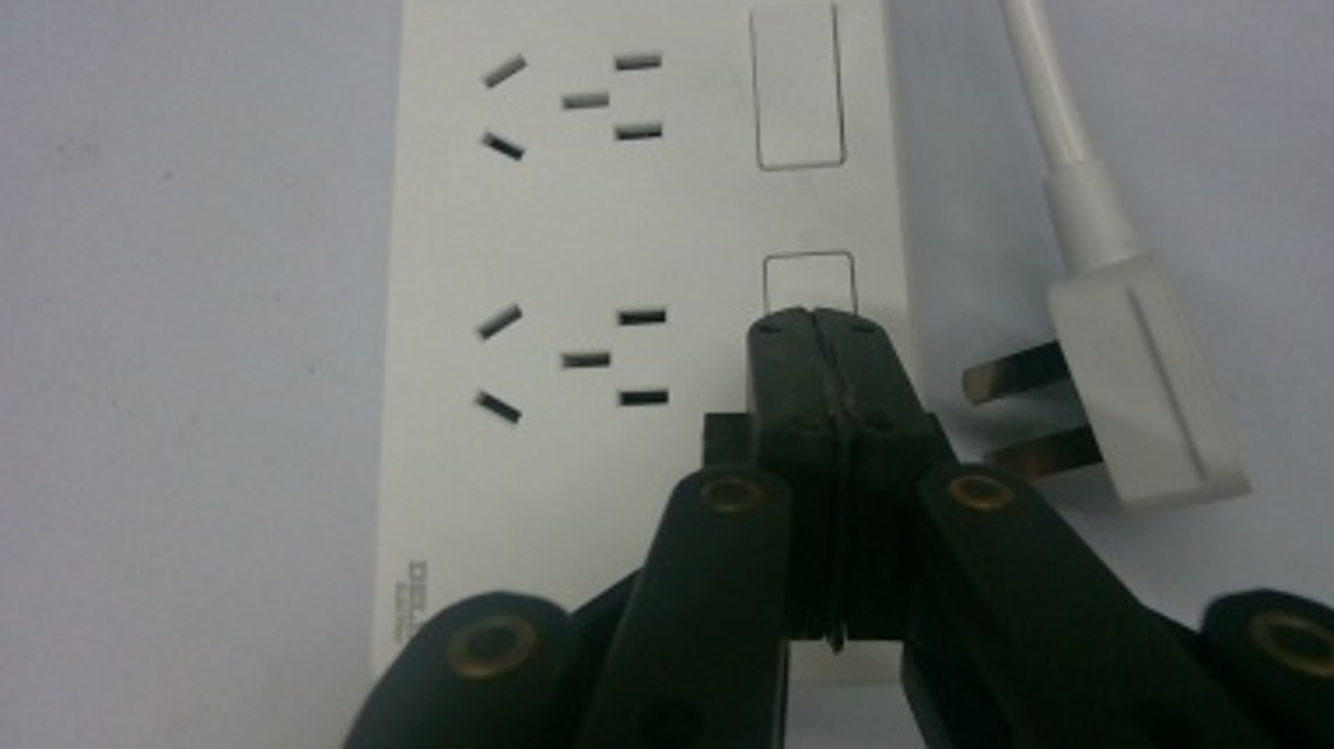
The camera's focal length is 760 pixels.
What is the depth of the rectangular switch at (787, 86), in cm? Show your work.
Real span ~ 1.3 cm
Opposite edges: (758, 88), (838, 83)
Apparent span = sqrt((838 - 758)**2 + (88 - 83)**2) = 80 px
Distance from the camera = focal length * real span / apparent span = 760 * 1.3 / 80 = 12.3 cm
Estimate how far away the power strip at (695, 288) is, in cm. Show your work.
Real span ~ 8.2 cm
Opposite edges: (393, 288), (905, 288)
Apparent span = 905 - 393 = 512 px
Distance from the camera = focal length * real span / apparent span = 760 * 8.2 / 512 = 12.2 cm
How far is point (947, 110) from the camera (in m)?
0.144
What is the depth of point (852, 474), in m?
0.075
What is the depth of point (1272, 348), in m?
0.130
